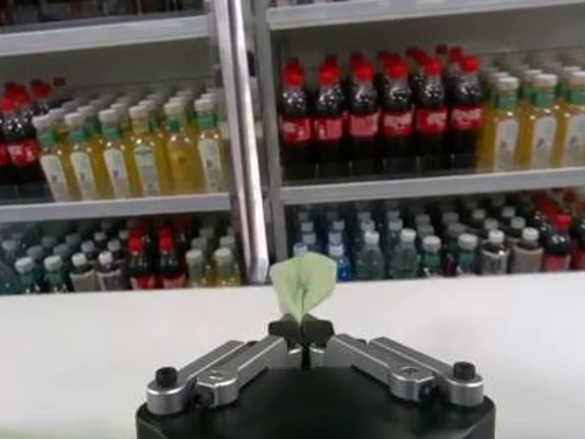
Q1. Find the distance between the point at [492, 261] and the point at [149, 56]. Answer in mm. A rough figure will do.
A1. 1017 mm

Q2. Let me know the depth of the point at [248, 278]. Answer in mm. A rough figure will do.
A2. 946 mm

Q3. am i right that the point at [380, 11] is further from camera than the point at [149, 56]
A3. no

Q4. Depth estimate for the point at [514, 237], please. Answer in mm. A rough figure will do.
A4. 1031 mm

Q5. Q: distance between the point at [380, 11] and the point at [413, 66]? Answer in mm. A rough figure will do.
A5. 217 mm

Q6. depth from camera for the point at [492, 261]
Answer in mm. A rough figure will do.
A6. 1003 mm

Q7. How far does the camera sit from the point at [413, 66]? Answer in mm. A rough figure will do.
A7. 1049 mm

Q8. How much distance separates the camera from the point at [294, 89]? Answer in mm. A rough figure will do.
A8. 933 mm

